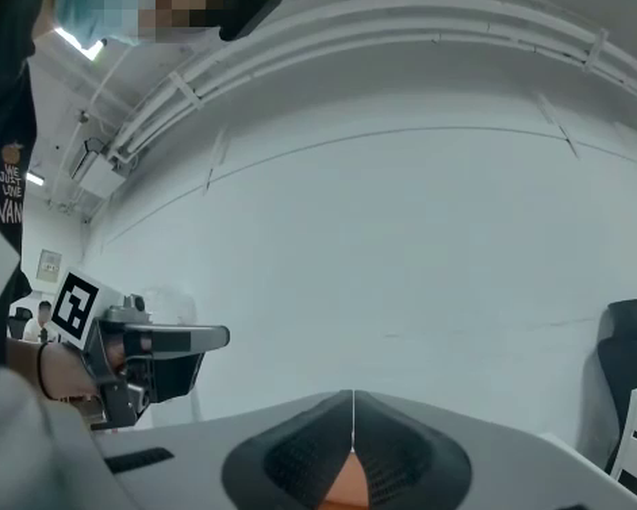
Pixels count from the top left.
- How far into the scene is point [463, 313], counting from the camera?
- 24.9 in
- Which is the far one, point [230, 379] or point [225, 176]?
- point [225, 176]
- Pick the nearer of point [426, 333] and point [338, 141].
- point [426, 333]
